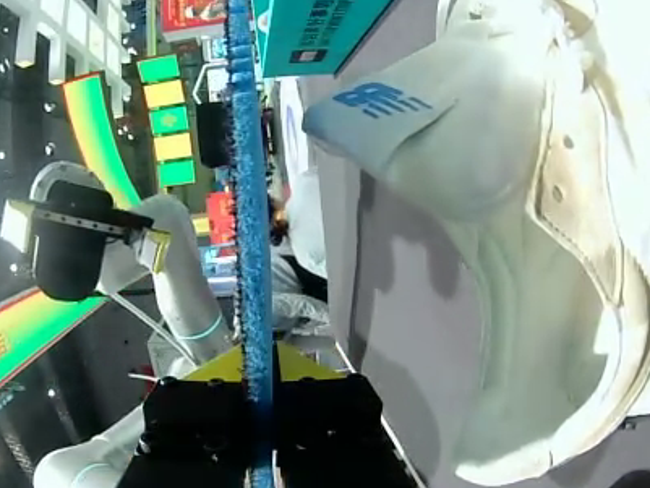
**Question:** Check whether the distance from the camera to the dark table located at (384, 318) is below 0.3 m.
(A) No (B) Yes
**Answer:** (A) No

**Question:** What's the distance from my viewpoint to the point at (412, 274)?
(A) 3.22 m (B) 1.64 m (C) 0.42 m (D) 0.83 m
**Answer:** (C) 0.42 m

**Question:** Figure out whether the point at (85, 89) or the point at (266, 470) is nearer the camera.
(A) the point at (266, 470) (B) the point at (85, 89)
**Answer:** (A) the point at (266, 470)

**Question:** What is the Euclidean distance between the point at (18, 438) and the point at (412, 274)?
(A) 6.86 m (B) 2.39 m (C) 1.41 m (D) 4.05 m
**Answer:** (A) 6.86 m

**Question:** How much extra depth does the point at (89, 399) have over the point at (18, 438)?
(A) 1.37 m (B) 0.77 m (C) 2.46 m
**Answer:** (C) 2.46 m

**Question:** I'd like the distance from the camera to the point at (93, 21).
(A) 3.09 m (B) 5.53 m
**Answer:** (B) 5.53 m

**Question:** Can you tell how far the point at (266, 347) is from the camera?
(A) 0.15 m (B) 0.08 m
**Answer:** (B) 0.08 m

